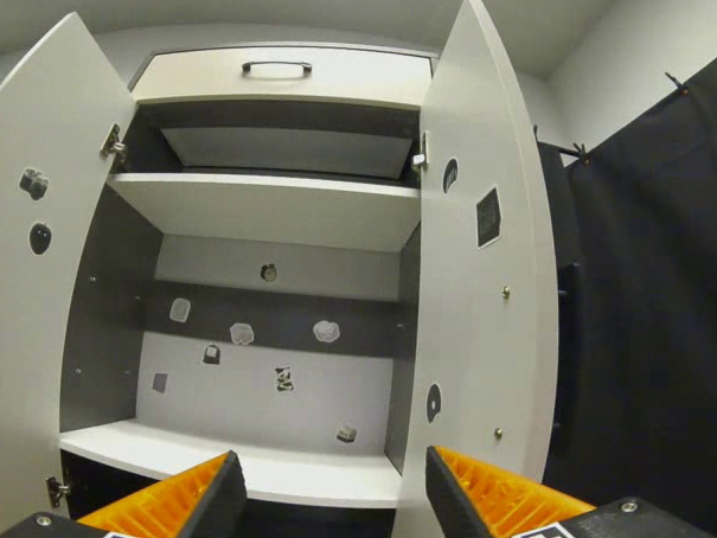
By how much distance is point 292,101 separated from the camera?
50.8 cm

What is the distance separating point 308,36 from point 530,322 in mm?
2042

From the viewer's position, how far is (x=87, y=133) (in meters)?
0.372

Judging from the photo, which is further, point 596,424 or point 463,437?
point 596,424

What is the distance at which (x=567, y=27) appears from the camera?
52.89 inches

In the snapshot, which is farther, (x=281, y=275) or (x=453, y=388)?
(x=281, y=275)

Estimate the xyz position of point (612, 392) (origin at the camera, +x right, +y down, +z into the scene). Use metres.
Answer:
(0.640, 0.342, 0.742)

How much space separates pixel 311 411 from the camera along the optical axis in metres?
0.674

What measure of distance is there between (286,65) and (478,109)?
38.8cm

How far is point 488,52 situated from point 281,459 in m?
0.659

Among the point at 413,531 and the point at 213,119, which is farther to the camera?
the point at 213,119

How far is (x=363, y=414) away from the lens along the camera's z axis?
0.684m

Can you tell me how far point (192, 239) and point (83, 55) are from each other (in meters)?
0.494

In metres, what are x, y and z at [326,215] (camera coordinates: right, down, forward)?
(-0.050, -0.097, 0.592)

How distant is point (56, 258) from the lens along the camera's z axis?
1.184 feet

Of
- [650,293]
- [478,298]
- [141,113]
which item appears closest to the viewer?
[478,298]

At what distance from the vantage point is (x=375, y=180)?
77.6cm

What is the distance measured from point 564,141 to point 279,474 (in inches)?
78.06

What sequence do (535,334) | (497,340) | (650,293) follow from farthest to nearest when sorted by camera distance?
(650,293), (497,340), (535,334)

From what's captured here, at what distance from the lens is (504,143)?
0.768 feet

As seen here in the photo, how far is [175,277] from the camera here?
713mm

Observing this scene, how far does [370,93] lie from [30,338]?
59.4 cm

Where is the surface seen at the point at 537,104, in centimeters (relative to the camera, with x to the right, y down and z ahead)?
(99.1, -100.8, 171.8)
